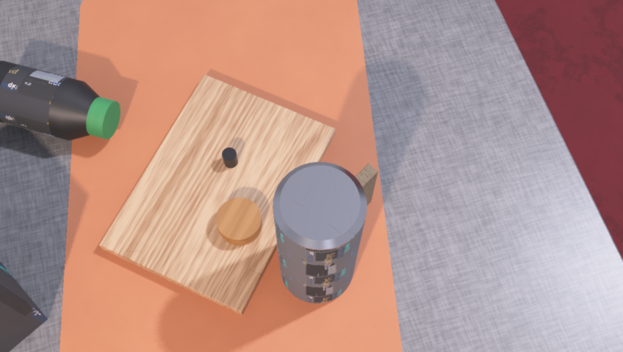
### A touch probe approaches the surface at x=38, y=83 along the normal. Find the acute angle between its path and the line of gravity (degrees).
9

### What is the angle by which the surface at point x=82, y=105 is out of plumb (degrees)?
61

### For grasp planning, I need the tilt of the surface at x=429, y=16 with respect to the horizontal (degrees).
0

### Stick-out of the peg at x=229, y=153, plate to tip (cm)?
1.4

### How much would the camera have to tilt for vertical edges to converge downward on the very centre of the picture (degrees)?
24

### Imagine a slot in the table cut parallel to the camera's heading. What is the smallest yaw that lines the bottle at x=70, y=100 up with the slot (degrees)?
75

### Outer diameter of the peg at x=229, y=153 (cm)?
1.1

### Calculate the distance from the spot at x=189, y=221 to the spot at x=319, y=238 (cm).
16.4

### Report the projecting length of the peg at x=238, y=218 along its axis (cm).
1.3

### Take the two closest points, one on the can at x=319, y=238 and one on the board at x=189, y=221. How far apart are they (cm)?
0.7

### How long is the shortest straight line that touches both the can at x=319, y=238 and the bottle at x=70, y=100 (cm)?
16.0

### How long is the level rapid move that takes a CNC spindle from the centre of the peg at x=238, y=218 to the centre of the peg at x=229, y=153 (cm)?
5.1

